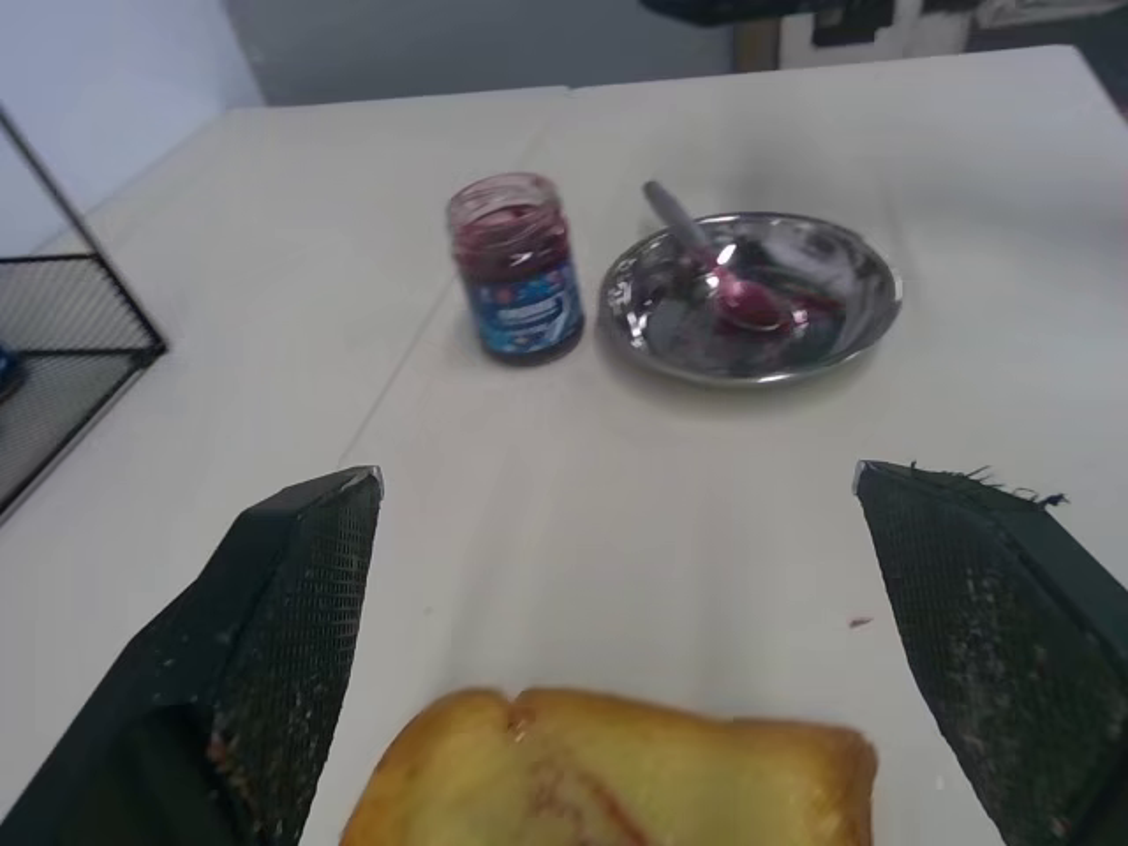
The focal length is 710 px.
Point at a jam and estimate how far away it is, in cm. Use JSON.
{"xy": [506, 221], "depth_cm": 31.2}
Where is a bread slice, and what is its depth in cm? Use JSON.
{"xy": [550, 767], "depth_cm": 19.6}
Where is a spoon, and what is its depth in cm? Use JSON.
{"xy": [746, 304], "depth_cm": 35.4}
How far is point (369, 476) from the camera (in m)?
0.102
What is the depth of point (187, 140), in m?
0.750
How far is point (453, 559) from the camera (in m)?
0.287
